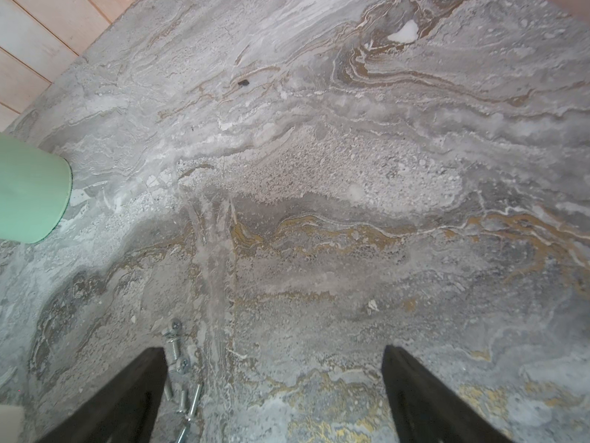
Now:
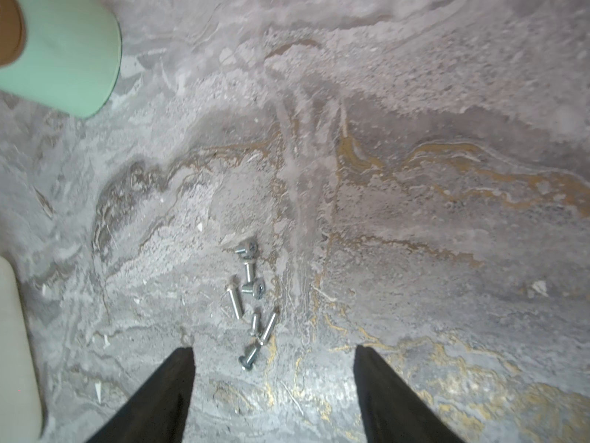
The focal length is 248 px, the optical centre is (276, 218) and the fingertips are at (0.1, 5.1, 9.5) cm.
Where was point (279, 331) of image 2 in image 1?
[205, 403]
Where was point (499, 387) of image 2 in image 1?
[371, 397]
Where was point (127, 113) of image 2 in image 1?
[73, 233]
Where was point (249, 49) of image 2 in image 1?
[167, 174]
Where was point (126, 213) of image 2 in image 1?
[66, 322]
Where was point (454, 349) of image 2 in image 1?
[335, 373]
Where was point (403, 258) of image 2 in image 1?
[287, 306]
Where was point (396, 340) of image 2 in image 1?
[295, 380]
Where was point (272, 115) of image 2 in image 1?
[186, 217]
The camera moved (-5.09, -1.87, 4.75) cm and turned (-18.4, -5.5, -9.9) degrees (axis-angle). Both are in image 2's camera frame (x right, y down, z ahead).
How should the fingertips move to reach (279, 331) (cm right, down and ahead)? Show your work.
Match in image 1: (205, 403)
Lens distortion: small
Without the rotation = (205, 403) rotated by (18.4, 5.5, 9.9) degrees = (220, 288)
Parallax in x = 220 - 279 = -59 px
Pixels from centre = 220 - 276 = -56 px
Depth = (focal length * move right - pixels from centre * move ahead) / parallax = (248 * (-5.09) - (-56) * 4.75) / (-59) = (-1262.32 - (-266)) / (-59) = -996.32 / (-59) = 16.9 cm
Right of the camera: about 0.3 cm
Down from the camera: about 7.2 cm
Offset = (right, down, depth) - fingertips = (0.3, 7.2, 16.9) - (0.1, 5.1, 9.5) = (0.2, 2.1, 7.4) cm
Between the fingers? no
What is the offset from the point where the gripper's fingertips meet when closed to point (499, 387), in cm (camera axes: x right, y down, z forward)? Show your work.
Match in image 1: (371, 397)
Lens distortion: small
Without the rotation = (371, 397) rotated by (18.4, 5.5, 9.9) degrees = (359, 313)
Parallax in x = 359 - 499 = -140 px
Pixels from centre = 359 - 276 = 83 px
Depth = (focal length * move right - pixels from centre * move ahead) / parallax = (248 * (-5.09) - 83 * 4.75) / (-140) = (-1262.32 - 394.25) / (-140) = -1656.57 / (-140) = 11.8 cm
Right of the camera: about 10.7 cm
Down from the camera: about 7.5 cm
Offset = (right, down, depth) - fingertips = (10.7, 7.5, 11.8) - (0.1, 5.1, 9.5) = (10.6, 2.4, 2.3) cm
Between the fingers? no
